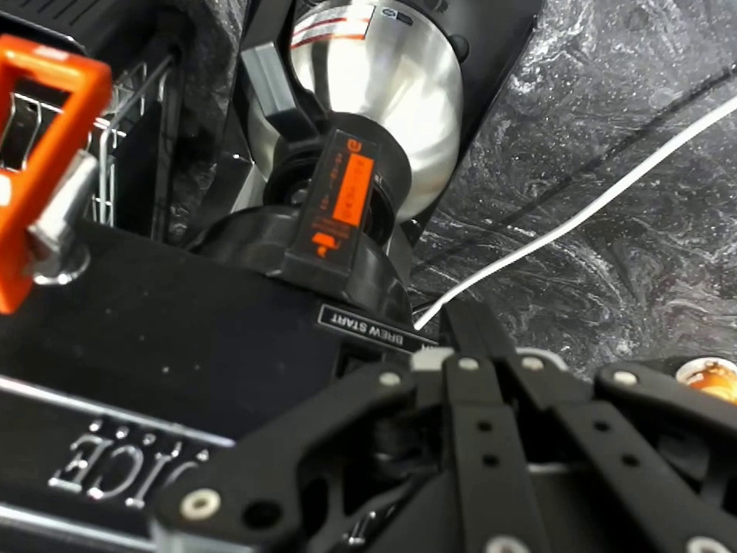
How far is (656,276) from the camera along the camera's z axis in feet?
2.077

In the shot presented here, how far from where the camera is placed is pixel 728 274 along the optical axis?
61.5cm

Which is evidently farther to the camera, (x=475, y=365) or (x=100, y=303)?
(x=100, y=303)

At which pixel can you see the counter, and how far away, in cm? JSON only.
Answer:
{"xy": [635, 285], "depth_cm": 65.1}

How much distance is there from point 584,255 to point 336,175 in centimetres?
47.5

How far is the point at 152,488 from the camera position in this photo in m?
0.144

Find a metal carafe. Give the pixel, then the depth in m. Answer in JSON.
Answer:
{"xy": [403, 85], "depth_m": 0.392}

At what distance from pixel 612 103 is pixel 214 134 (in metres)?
0.385

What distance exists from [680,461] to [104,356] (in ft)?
0.476

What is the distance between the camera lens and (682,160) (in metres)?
0.524

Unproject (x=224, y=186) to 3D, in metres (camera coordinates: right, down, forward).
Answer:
(-0.142, -0.089, 0.552)

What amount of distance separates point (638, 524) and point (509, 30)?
450 millimetres

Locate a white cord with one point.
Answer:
(599, 203)

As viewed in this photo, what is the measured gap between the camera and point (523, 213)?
1.961 feet

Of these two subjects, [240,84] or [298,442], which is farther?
[240,84]

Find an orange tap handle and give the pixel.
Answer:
[12, 170]

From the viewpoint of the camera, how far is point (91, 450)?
0.144 meters

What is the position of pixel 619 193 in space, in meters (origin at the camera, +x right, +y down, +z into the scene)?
(0.229, -0.076, 0.518)

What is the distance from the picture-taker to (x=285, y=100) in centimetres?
34.3

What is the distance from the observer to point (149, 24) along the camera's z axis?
1.472 ft

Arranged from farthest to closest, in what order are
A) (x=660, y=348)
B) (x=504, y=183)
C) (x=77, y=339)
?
(x=660, y=348), (x=504, y=183), (x=77, y=339)
